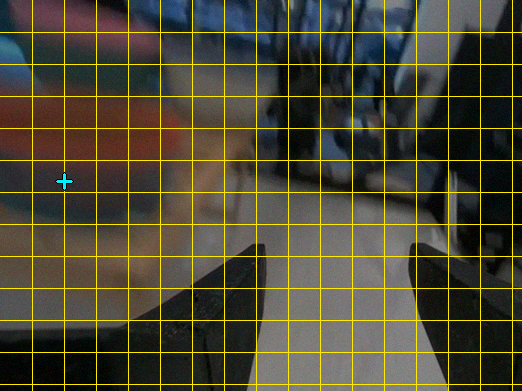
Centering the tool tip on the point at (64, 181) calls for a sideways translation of 15.1 cm to the left.
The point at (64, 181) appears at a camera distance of 20.2 cm.
